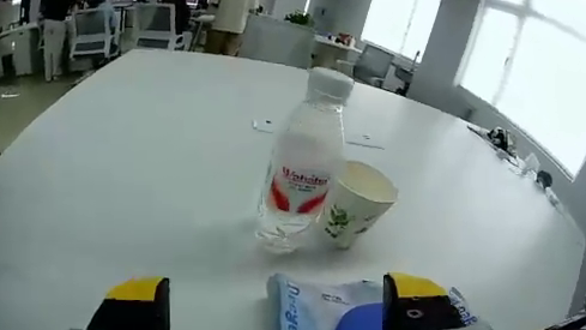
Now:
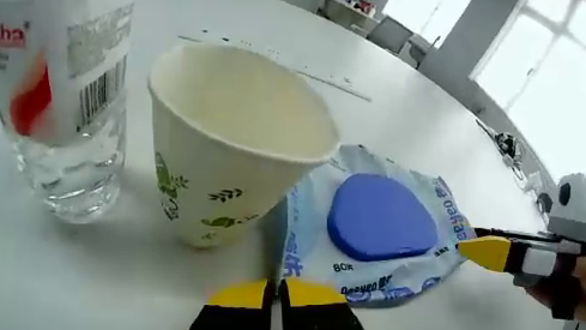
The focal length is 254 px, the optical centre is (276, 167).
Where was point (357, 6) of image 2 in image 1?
[338, 40]
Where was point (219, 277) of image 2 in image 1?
[356, 259]
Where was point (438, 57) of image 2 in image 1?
[421, 71]
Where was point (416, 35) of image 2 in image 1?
[397, 55]
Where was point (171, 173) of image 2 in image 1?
[348, 215]
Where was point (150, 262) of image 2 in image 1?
[327, 260]
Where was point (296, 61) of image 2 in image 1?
hidden
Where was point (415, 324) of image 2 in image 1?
[445, 268]
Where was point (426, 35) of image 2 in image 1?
[406, 53]
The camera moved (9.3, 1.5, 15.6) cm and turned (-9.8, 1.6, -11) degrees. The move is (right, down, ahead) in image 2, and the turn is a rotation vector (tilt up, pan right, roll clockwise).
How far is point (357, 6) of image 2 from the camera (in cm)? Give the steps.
In image 1: (338, 40)
Lens distortion: too large to triangulate
Estimated depth: about 281.6 cm
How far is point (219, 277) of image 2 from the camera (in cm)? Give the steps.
In image 1: (356, 259)
Lens distortion: too large to triangulate
Estimated depth: about 11.7 cm
